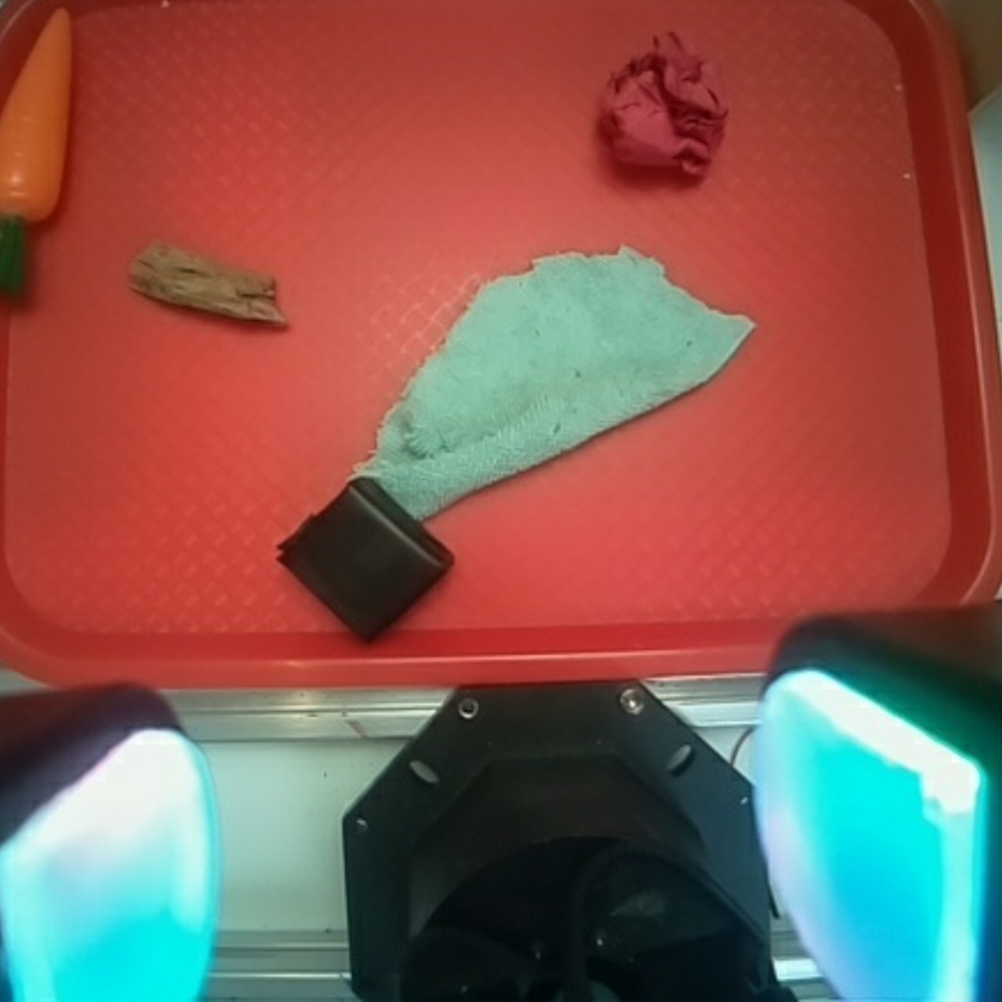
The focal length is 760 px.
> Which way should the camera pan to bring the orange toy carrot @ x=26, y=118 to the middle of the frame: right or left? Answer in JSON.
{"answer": "left"}
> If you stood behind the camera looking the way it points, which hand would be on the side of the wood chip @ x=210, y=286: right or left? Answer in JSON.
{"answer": "left"}
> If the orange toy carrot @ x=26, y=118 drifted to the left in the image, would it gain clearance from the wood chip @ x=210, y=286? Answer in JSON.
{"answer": "yes"}
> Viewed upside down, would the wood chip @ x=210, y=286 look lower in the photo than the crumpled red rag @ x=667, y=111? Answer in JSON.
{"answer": "no"}
